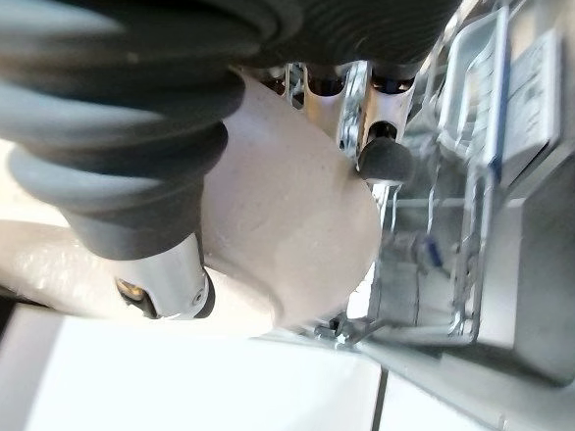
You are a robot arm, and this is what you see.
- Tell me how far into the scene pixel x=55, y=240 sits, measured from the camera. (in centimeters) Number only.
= 15.2
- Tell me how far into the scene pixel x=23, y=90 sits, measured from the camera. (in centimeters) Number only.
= 4.6
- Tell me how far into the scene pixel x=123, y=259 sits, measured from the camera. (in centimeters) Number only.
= 7.5
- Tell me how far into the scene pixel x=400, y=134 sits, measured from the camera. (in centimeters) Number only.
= 12.8
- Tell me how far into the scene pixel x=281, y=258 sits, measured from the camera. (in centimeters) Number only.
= 12.4
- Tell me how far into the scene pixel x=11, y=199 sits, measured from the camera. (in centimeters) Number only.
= 10.2
